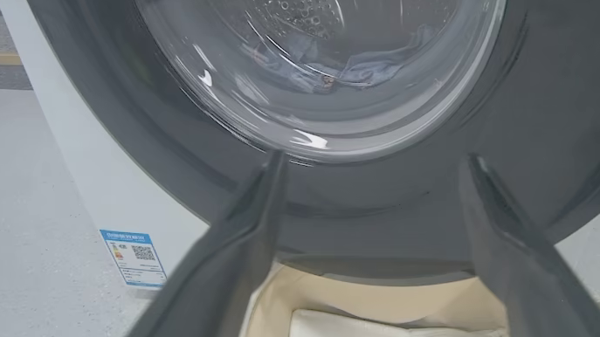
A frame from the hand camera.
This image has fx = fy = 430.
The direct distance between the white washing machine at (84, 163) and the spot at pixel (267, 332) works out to 11 inches.
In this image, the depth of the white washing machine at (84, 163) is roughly 21 inches.
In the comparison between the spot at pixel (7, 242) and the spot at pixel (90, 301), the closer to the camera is the spot at pixel (90, 301).
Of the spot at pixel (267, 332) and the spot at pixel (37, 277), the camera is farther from the spot at pixel (37, 277).
